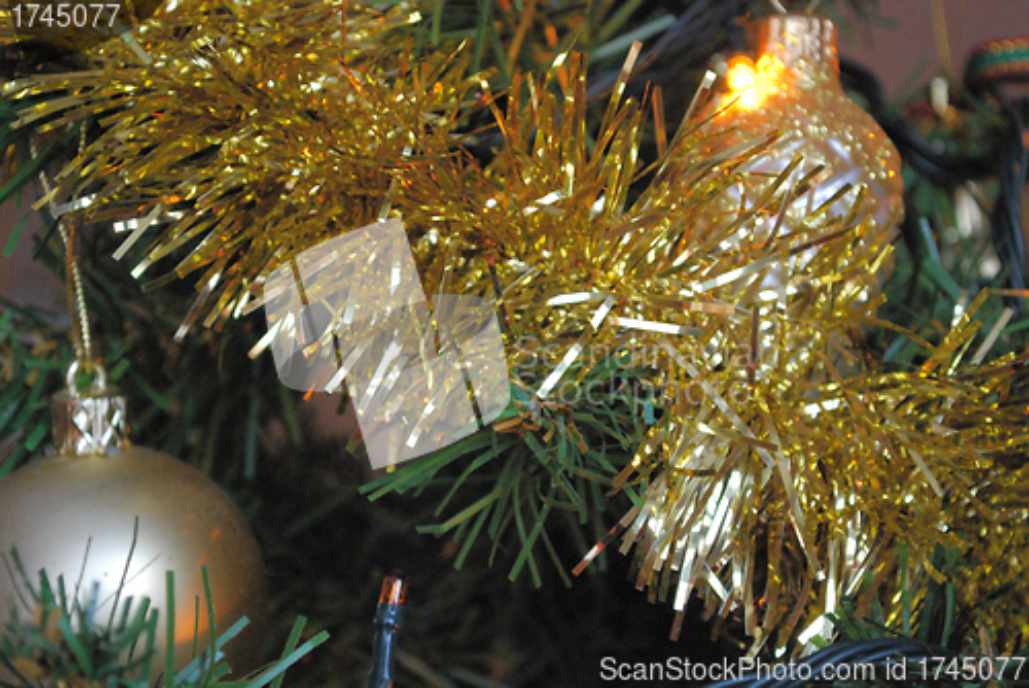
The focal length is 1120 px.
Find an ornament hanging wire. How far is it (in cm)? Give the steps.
Pixel: (73, 279)
Edges: (33, 139), (101, 386)
Span in the image = sqrt((101 - 33)^2 + (386 - 139)^2) = 256 px
Physical span: about 5.4 cm
Distance = focal length * physical span / span in the image = 1120 * 5.4 / 256 = 23.6 cm
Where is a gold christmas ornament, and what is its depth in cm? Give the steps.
Pixel: (805, 139)
Edges: (756, 25), (871, 283)
Span in the image = sqrt((871 - 756)^2 + (283 - 25)^2) = 282 px
Physical span: about 5.8 cm
Distance = focal length * physical span / span in the image = 1120 * 5.8 / 282 = 23.0 cm
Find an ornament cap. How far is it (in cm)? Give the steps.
Pixel: (89, 415)
Edges: (85, 365), (91, 454)
Span in the image = sqrt((91 - 85)^2 + (454 - 365)^2) = 89 px
Physical span: about 1.8 cm
Distance = focal length * physical span / span in the image = 1120 * 1.8 / 89 = 22.7 cm
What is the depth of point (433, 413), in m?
0.190
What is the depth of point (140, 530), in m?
0.214
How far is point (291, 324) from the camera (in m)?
0.198
